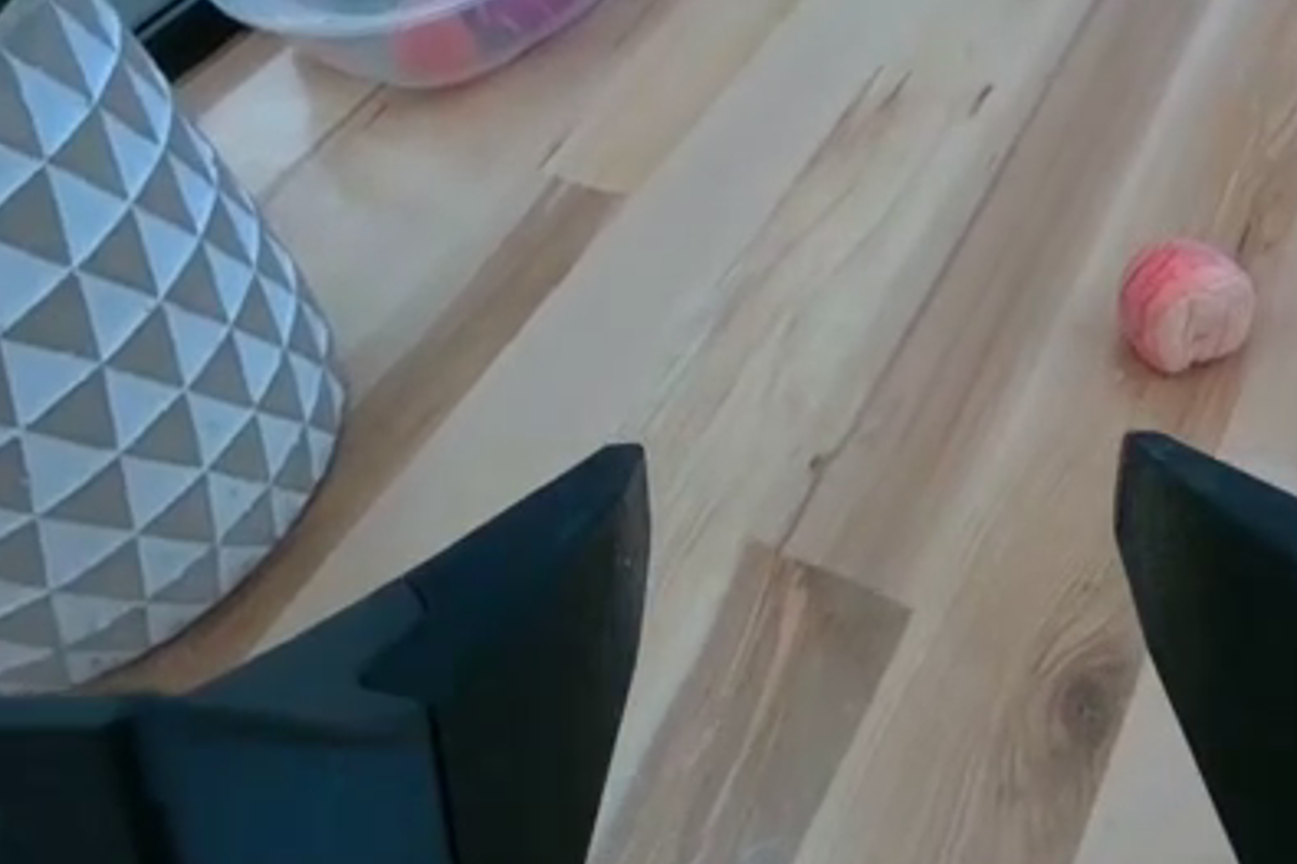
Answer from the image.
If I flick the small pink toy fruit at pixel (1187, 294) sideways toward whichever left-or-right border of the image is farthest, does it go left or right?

Left

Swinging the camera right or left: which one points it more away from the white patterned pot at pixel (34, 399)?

Right

